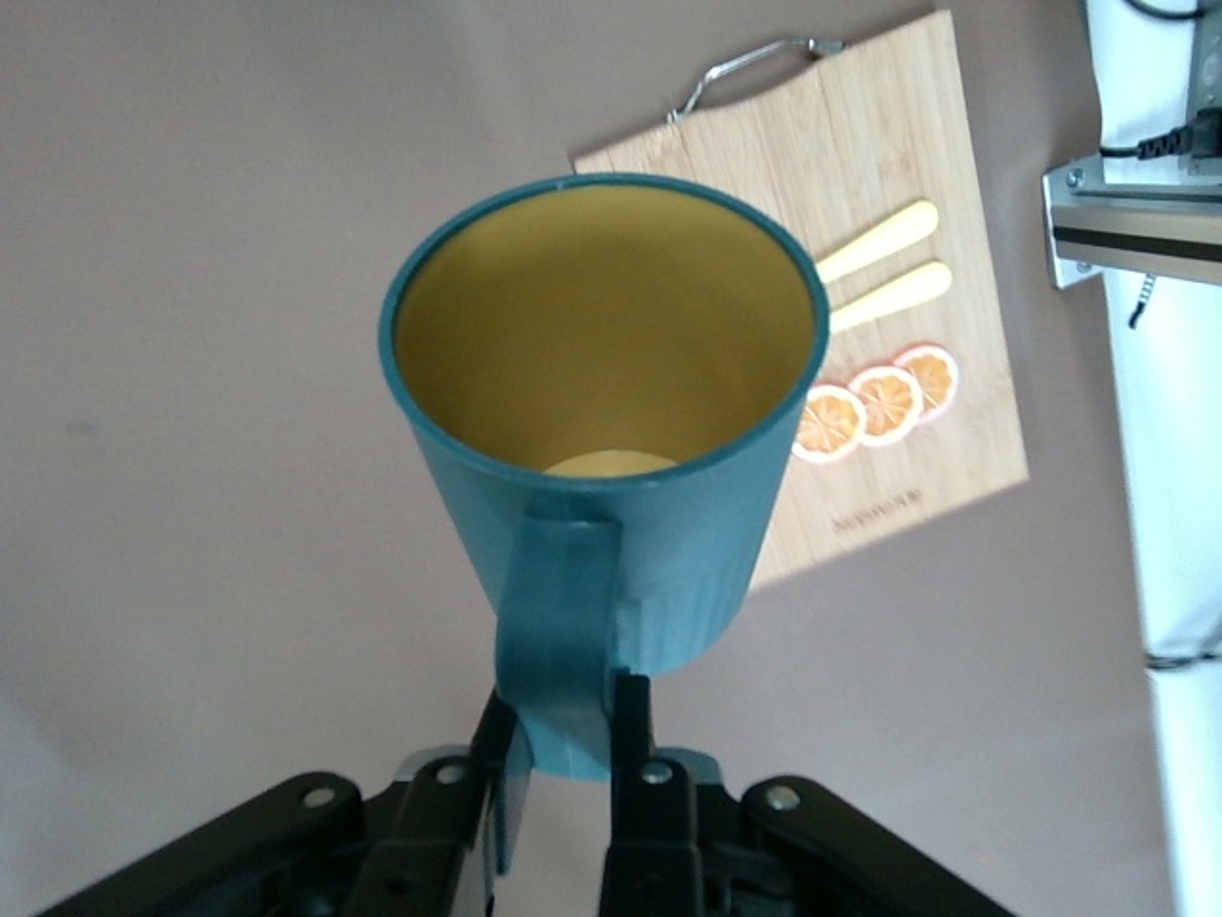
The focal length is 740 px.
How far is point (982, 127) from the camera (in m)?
0.472
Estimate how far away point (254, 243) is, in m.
0.446
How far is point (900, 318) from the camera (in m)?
0.496
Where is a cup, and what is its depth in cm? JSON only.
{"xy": [604, 342], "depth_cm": 19.0}
